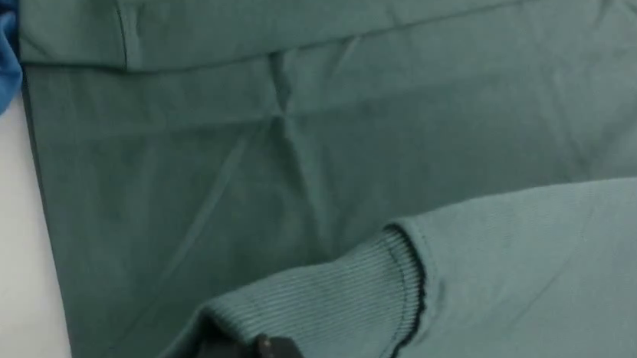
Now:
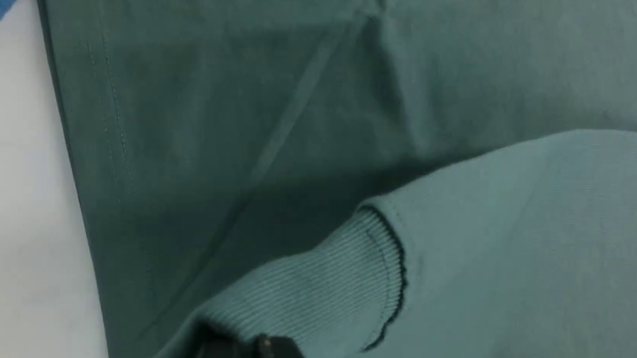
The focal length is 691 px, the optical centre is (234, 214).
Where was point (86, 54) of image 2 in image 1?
[60, 146]
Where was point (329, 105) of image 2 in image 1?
[247, 181]
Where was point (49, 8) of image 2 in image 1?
[33, 112]
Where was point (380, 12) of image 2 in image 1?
[283, 114]
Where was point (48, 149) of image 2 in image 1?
[29, 217]
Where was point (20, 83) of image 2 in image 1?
[9, 168]
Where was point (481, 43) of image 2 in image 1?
[360, 135]
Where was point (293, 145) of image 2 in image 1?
[220, 211]
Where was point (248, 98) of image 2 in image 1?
[185, 177]
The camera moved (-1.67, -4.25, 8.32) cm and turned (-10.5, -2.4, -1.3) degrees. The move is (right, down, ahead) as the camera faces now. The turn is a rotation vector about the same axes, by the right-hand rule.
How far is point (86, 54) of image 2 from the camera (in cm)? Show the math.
Match in image 1: (60, 146)
Lens distortion: small
Without the rotation = (60, 146) rotated by (10.5, 2.4, 1.3) degrees = (88, 12)
Disparity in y = 12 − 54 = -42 px
Pixels from centre = 12 − 214 = -202 px
Depth = (focal length × move down − pixels from centre × move ahead) ÷ disparity = (691 × (-4.25) − (-202) × 8.32) ÷ (-42) = (-2936.75 − (-1680.64)) ÷ (-42) = -1256.11 ÷ (-42) = 29.9 cm
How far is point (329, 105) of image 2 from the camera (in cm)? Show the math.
Match in image 1: (247, 181)
Lens distortion: small
Without the rotation = (247, 181) rotated by (10.5, 2.4, 1.3) degrees = (279, 52)
Disparity in y = 52 − 105 = -53 px
Pixels from centre = 52 − 214 = -162 px
Depth = (focal length × move down − pixels from centre × move ahead) ÷ disparity = (691 × (-4.25) − (-162) × 8.32) ÷ (-53) = (-2936.75 − (-1347.84)) ÷ (-53) = -1588.91 ÷ (-53) = 30.0 cm
